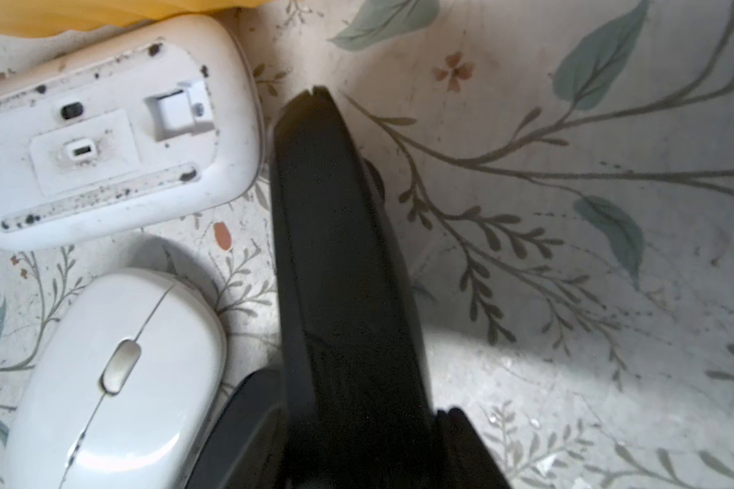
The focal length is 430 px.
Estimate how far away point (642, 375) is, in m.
0.121
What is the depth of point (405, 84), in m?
0.131
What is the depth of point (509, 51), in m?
0.123
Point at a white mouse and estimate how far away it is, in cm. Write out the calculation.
Position in the image: (126, 380)
Edges: (26, 386), (191, 447)
Size in the image = √((191 − 26)² + (447 − 386)²) = 176 px
Real size ≈ 5.7 cm
Depth = focal length × real size / size in the image = 430 × 5.7 / 176 = 13.9 cm
